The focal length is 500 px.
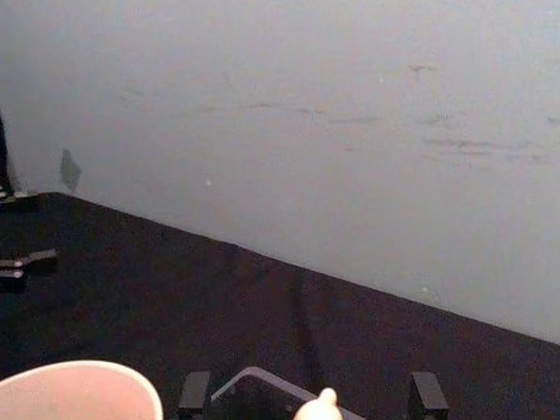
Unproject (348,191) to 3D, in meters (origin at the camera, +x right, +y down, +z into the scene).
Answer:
(0.069, -0.018, 0.495)

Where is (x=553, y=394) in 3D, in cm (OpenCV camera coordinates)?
(20.1, 13.6, 35.1)

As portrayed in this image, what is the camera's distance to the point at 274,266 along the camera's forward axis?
0.558 meters

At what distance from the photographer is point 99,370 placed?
31.1 centimetres

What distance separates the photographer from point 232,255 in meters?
0.592

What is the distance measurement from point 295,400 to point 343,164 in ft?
1.041

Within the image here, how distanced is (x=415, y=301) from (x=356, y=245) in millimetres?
82

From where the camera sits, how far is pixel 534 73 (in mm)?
359

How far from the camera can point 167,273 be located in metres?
0.564

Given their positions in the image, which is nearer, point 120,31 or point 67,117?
point 120,31

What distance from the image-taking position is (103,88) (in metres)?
0.690

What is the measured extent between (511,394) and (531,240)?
0.409ft

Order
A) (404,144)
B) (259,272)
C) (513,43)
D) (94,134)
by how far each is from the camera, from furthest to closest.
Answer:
1. (94,134)
2. (259,272)
3. (404,144)
4. (513,43)

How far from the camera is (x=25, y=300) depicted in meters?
0.531

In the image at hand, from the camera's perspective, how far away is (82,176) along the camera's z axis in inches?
31.90

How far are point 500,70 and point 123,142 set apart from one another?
510mm

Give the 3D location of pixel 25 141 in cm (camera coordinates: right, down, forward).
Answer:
(-45.3, -12.2, 88.8)

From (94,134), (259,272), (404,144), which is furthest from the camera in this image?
(94,134)

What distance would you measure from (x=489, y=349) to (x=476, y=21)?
260mm

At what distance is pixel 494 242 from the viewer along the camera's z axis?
41.8 centimetres

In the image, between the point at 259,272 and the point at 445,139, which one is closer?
the point at 445,139

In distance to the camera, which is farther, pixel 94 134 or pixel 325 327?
pixel 94 134

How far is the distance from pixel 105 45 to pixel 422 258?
485mm
